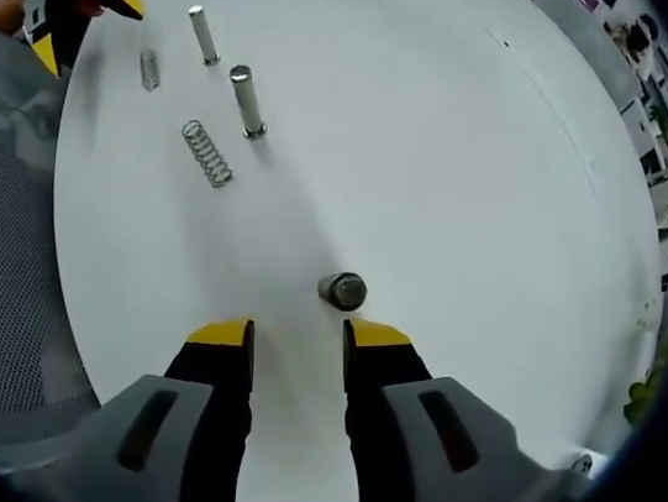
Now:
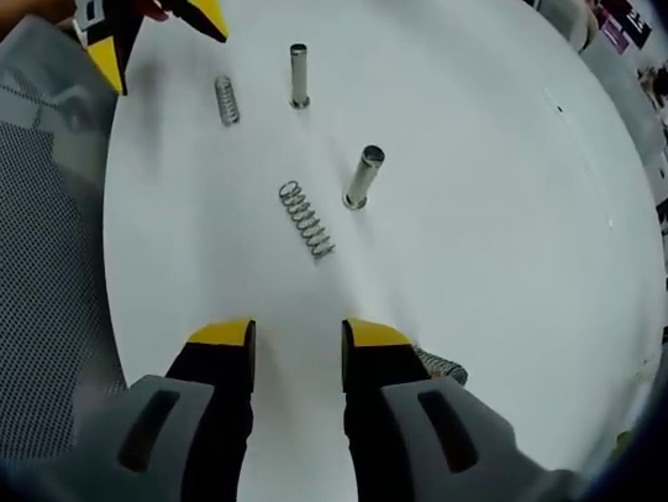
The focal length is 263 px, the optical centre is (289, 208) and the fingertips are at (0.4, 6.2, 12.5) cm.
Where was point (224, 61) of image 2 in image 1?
[155, 39]
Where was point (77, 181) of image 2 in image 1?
[38, 172]
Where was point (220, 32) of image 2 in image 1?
[138, 13]
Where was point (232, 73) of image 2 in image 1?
[159, 47]
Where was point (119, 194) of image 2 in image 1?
[69, 176]
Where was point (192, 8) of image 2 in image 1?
out of view
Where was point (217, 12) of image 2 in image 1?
out of view
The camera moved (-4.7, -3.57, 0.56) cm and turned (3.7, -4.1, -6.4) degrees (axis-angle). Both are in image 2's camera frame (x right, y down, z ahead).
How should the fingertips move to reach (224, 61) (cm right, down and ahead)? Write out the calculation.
Same point in image 1: (155, 39)
Lens distortion: too large to triangulate
Depth by eye ≈ 23.7 cm
Right of the camera ≈ -6.8 cm
Down from the camera ≈ -15.4 cm
From the fingertips = (right, down, depth) - fingertips = (-6.8, -15.4, 23.7) - (0.4, 6.2, 12.5) = (-7.2, -21.6, 11.2) cm
Between the fingers? no
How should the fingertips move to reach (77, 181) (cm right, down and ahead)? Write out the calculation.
Same point in image 1: (38, 172)
Lens distortion: too large to triangulate
Depth by eye ≈ 20.4 cm
Right of the camera ≈ -21.9 cm
Down from the camera ≈ -2.9 cm
From the fingertips = (right, down, depth) - fingertips = (-21.9, -2.9, 20.4) - (0.4, 6.2, 12.5) = (-22.3, -9.1, 7.9) cm
Between the fingers? no
